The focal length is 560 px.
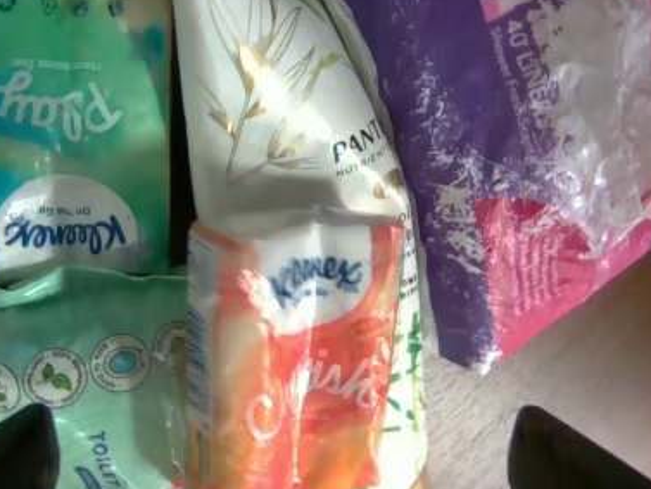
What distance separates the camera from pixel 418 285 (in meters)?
0.179

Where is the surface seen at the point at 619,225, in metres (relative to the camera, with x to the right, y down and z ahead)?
(0.091, -0.006, 0.182)

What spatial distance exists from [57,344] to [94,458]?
3.1 centimetres

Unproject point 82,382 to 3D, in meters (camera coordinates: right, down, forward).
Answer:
(-0.059, 0.034, 0.132)

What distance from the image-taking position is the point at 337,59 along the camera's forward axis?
14.4 cm

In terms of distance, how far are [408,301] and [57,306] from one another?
0.098 meters

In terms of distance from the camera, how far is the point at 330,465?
0.492 feet

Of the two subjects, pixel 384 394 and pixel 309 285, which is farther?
pixel 384 394

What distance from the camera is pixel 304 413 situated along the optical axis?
143 millimetres

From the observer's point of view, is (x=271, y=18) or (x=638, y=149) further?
(x=638, y=149)

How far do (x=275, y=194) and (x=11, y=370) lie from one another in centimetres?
7.7

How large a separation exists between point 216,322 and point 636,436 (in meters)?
0.307

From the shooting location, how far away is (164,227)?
14.8 centimetres

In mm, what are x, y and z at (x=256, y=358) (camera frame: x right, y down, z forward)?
(-16, 26, 130)

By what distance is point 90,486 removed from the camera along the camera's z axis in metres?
0.141

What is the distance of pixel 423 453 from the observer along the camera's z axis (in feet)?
0.611

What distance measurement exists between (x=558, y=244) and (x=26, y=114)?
15.2cm

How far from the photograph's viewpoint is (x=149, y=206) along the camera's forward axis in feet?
0.473

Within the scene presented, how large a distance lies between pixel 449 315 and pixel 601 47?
0.088 metres

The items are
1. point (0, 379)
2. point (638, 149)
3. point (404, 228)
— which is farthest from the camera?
point (638, 149)

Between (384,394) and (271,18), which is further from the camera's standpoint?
(384,394)

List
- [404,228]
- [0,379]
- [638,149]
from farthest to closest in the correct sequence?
[638,149] > [404,228] > [0,379]

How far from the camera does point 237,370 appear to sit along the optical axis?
0.129 metres
